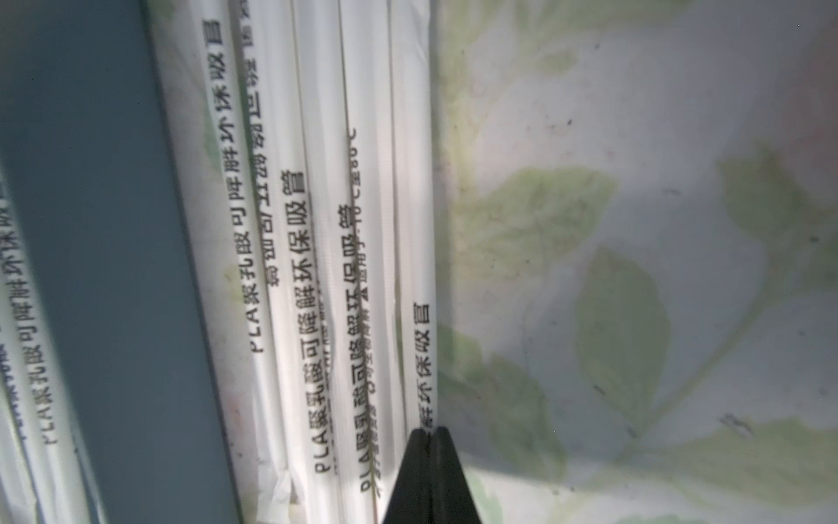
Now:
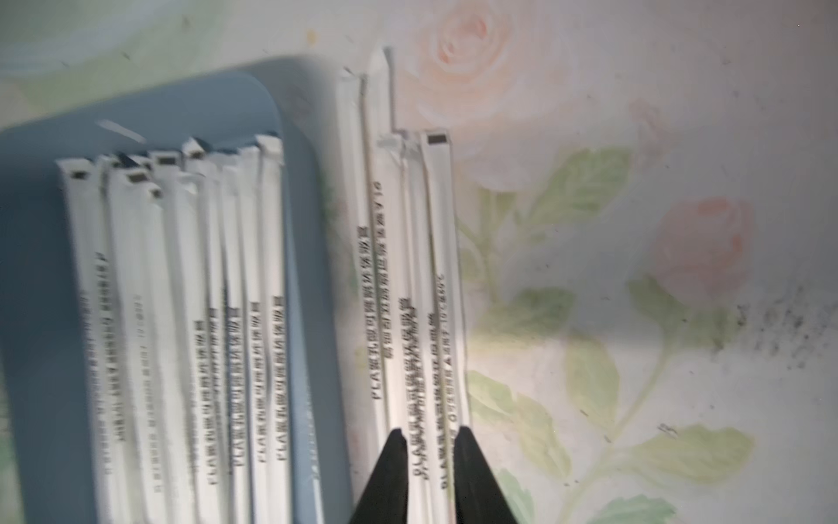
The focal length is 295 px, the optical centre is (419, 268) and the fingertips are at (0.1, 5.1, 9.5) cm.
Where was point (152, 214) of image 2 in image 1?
out of view
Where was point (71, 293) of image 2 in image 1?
out of view
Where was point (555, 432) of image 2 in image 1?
[547, 416]
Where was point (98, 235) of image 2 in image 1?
out of view
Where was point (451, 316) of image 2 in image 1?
[372, 213]
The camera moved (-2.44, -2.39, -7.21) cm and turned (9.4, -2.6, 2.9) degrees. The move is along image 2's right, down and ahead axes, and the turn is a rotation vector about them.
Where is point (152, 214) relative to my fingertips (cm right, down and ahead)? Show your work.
Same point in image 1: out of view, so can't triangulate
Estimated depth ≈ 18.2 cm
Right of the camera ≈ -16.6 cm
Down from the camera ≈ -3.2 cm
Offset = (right, down, depth) - fingertips = (-16.6, -3.2, 18.2) - (0.1, 5.1, 9.5) = (-16.7, -8.3, 8.7) cm
Would closing now pinch that exact spot? no
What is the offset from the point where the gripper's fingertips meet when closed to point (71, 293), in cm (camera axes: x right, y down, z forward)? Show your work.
Same point in image 1: out of view, so can't triangulate
Estimated depth ≈ 18.9 cm
Right of the camera = (x - centre x) · depth / focal length = (71 - 419) · 18.9 / 295 = -22.3 cm
Down from the camera = (y - centre y) · depth / focal length = (293 - 268) · 18.9 / 295 = 1.6 cm
Offset = (right, down, depth) - fingertips = (-22.3, 1.6, 18.9) - (0.1, 5.1, 9.5) = (-22.4, -3.5, 9.4) cm
Would closing now pinch that exact spot? no
